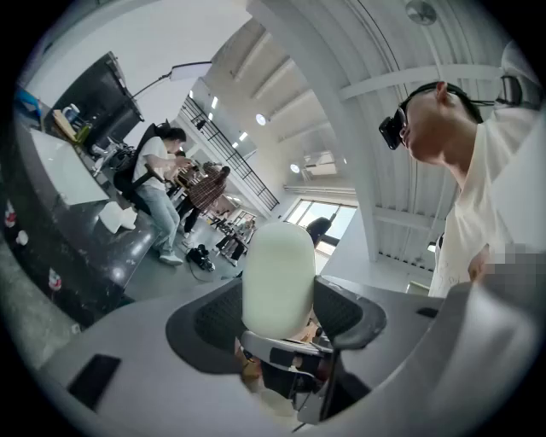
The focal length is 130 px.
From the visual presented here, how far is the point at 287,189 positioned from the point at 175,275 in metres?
7.245

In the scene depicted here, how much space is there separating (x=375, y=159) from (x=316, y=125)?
427.7 centimetres

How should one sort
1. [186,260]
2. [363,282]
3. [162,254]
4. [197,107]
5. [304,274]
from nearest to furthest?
[304,274]
[162,254]
[186,260]
[363,282]
[197,107]

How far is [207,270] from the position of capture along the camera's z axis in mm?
1872

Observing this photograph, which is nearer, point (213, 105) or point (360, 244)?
point (360, 244)

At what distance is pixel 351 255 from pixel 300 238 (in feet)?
14.032

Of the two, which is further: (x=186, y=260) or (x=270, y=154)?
(x=270, y=154)

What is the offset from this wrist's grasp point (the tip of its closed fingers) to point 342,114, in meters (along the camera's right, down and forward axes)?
(0.695, -1.112, 0.945)

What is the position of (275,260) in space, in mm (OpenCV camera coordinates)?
(0, 33, 90)

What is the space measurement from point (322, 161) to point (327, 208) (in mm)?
2144

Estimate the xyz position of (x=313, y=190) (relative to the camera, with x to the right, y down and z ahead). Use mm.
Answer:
(1933, -1266, 6330)

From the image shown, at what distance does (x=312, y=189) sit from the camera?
6307 millimetres

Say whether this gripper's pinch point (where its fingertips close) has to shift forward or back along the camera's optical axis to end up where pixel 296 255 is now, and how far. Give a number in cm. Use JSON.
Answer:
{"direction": "back", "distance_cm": 1.8}

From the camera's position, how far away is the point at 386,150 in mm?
1202

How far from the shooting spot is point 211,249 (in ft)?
9.600

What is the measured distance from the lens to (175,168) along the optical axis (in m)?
1.183

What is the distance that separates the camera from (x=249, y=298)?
84 millimetres

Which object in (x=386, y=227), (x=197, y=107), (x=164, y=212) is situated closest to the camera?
(x=164, y=212)

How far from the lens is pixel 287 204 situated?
720.4 centimetres

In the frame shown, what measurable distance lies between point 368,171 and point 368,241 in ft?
5.680

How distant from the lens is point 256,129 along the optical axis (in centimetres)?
586.1

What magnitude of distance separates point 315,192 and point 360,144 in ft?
17.175

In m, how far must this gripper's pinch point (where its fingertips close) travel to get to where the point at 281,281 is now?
0.026

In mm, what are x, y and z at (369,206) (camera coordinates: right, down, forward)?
(1560, -158, 1853)

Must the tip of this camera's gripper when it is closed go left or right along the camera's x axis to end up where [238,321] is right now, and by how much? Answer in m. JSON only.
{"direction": "left", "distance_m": 0.034}

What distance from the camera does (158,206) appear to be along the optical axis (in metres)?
0.950

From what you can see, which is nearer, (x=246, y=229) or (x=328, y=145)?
(x=246, y=229)
